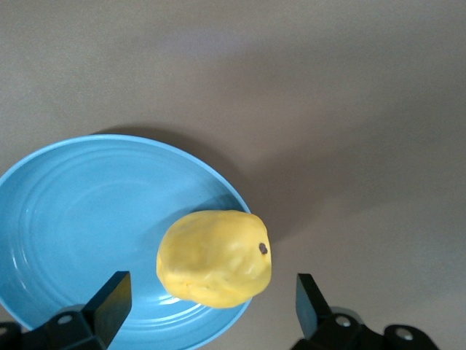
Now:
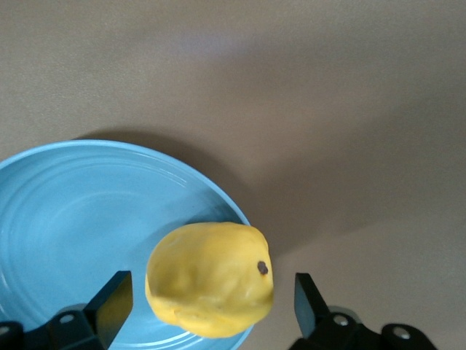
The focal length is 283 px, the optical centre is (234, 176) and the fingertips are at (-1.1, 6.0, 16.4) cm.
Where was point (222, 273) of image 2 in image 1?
[229, 252]
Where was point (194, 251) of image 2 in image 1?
[204, 234]
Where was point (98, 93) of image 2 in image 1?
[119, 92]
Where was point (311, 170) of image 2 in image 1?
[307, 162]
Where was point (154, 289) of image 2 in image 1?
[168, 266]
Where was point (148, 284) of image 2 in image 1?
[162, 262]
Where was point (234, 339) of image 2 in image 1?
[236, 310]
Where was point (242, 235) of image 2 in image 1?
[246, 221]
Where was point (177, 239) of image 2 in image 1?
[187, 224]
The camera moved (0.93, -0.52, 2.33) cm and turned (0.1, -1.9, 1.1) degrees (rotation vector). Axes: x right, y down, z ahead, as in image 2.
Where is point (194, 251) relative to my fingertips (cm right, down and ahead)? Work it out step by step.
In image 1: (204, 234)
Lens distortion: small
Corrected for the turn = (204, 234) rotated by (-0.1, 1.9, -1.1) degrees = (215, 235)
Disparity in x = 215 - 194 = 21 px
Pixels from centre = 215 - 234 = -19 px
Depth = (focal length · move right - pixels from centre · move ahead) / disparity = (283 · 0.93 - (-19) · 2.33) / 21 = (263.19 - (-44.27)) / 21 = 307.46 / 21 = 14.6 cm
Right of the camera = (x - centre x) · depth / focal length = (194 - 234) · 14.6 / 283 = -2.1 cm
Down from the camera = (y - centre y) · depth / focal length = (251 - 176) · 14.6 / 283 = 3.9 cm
From the fingertips = (right, down, depth) - fingertips = (-2.1, 3.9, 14.6) - (-1.1, 6.0, 16.4) = (-1.0, -2.1, -1.8) cm
Would the fingertips close on that exact spot? no
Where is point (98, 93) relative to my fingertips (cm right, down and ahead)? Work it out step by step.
In image 1: (119, 92)
Lens distortion: small
Corrected for the turn = (119, 92) rotated by (-0.1, 1.9, -1.1) degrees = (128, 96)
Disparity in x = 128 - 98 = 30 px
Pixels from centre = 128 - 234 = -106 px
Depth = (focal length · move right - pixels from centre · move ahead) / disparity = (283 · 0.93 - (-106) · 2.33) / 30 = (263.19 - (-246.98)) / 30 = 510.17 / 30 = 17.0 cm
Right of the camera = (x - centre x) · depth / focal length = (98 - 234) · 17.0 / 283 = -8.2 cm
Down from the camera = (y - centre y) · depth / focal length = (93 - 176) · 17.0 / 283 = -5.0 cm
From the fingertips = (right, down, depth) - fingertips = (-8.2, -5.0, 17.0) - (-1.1, 6.0, 16.4) = (-7.1, -11.0, 0.6) cm
Would the fingertips close on that exact spot? no
